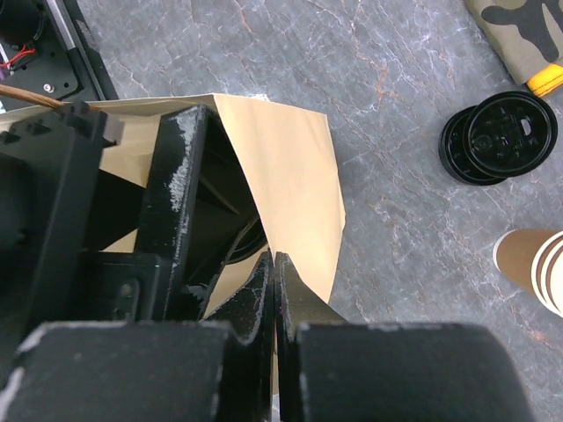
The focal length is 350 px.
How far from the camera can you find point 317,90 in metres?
0.414

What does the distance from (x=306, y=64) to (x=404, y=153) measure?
6.26 inches

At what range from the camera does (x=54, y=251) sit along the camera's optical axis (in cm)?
9.6

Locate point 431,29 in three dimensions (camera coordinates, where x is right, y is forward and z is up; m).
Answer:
(0.179, 0.401, 0.215)

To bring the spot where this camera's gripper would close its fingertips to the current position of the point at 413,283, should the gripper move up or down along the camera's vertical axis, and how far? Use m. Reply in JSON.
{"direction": "down", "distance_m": 0.069}

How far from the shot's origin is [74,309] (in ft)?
0.342

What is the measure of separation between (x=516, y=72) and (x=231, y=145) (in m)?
0.391

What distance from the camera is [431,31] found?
401 mm

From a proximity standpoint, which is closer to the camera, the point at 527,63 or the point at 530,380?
the point at 527,63

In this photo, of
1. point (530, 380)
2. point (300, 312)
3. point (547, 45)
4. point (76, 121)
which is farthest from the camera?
point (530, 380)

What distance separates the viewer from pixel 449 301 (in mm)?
427

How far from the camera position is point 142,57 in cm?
42.0

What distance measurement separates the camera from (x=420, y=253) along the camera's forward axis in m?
0.424

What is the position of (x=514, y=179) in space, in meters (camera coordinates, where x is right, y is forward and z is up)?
(0.283, 0.411, 0.039)

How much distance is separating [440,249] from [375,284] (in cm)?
9.1

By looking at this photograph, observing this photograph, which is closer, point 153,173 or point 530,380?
point 153,173

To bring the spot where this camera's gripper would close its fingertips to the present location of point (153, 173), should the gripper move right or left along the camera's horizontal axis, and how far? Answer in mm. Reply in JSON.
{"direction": "left", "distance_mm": 41}

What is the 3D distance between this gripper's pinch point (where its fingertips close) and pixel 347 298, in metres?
0.310

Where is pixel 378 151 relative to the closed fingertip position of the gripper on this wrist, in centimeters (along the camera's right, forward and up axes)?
(12.1, 26.7, 9.4)

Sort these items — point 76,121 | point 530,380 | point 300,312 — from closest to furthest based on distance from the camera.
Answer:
1. point 300,312
2. point 76,121
3. point 530,380

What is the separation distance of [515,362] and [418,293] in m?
0.152

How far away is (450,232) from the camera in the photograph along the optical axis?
0.420m

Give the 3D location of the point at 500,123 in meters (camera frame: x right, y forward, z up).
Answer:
(0.241, 0.373, 0.097)

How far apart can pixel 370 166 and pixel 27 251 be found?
0.375 meters

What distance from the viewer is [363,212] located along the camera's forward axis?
1.388 feet

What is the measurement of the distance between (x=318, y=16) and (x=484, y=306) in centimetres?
40.9
